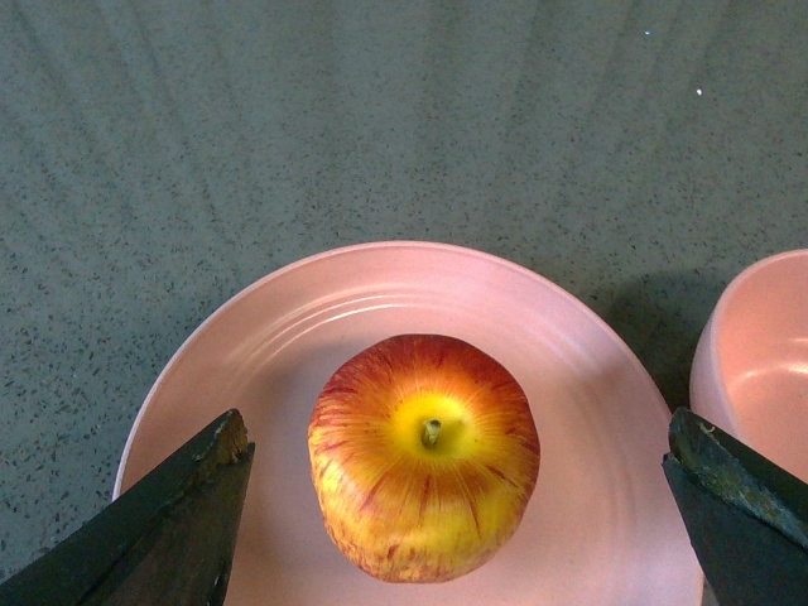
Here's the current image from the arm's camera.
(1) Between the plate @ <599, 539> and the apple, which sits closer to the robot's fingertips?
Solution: the apple
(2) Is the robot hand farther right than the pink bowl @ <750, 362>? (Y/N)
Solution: N
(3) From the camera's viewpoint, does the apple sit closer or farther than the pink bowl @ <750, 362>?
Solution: closer
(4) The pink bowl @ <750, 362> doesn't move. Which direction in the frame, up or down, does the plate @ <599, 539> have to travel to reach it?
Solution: up
